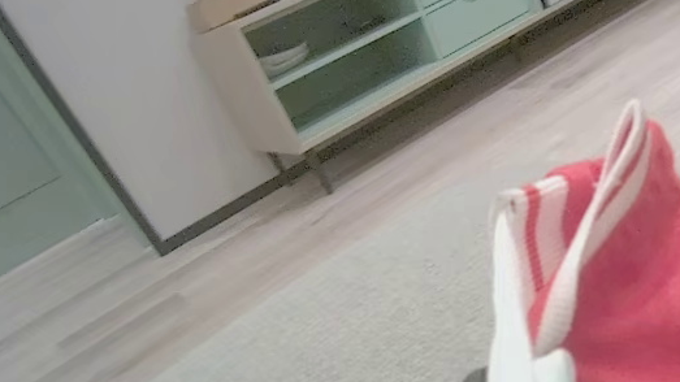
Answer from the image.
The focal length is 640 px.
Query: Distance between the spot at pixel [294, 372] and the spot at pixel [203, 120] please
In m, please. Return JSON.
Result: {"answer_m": 1.87}
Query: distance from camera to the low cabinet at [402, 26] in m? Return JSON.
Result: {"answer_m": 2.16}
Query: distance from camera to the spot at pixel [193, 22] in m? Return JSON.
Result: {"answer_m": 2.11}
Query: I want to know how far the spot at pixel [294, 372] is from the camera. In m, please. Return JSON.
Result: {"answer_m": 0.35}
